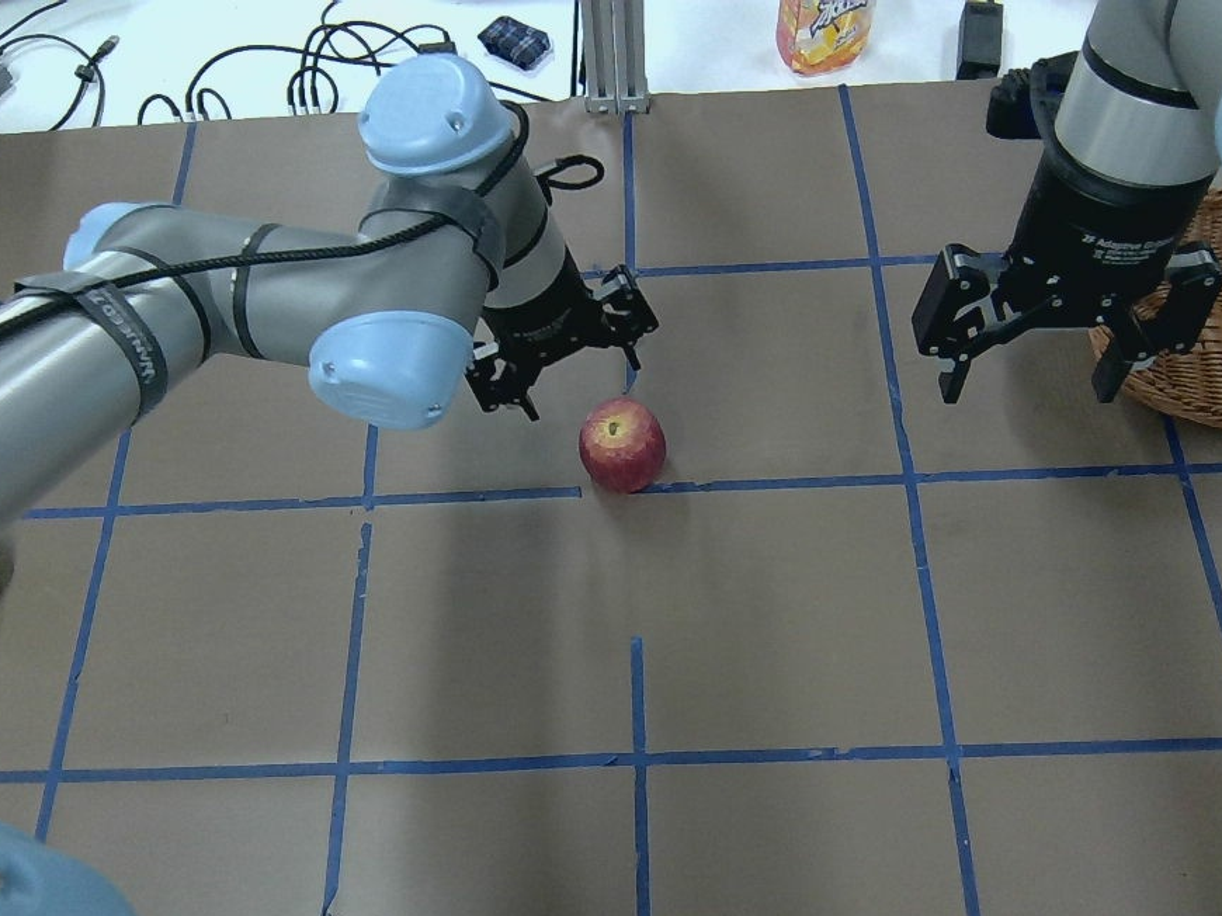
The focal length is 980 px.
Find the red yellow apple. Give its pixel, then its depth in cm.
(622, 440), 84.0 cm
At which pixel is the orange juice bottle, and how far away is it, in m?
(813, 37), 1.145 m
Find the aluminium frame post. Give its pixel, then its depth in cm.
(614, 31), 97.4 cm
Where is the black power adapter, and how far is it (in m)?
(981, 24), 1.171 m
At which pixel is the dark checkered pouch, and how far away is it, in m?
(521, 45), 1.210 m
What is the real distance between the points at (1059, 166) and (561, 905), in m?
0.595
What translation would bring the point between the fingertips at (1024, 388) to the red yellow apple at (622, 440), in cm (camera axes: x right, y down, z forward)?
-24.1, 1.5, 24.5
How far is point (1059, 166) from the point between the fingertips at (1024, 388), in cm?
16.2
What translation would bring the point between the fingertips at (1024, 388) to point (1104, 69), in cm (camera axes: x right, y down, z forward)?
-4.3, -11.2, -18.3
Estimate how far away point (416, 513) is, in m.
0.884
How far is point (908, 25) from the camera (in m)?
1.212
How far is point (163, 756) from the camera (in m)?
0.805
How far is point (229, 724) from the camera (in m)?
0.814
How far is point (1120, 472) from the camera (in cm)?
86.6
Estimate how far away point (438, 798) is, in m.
0.782
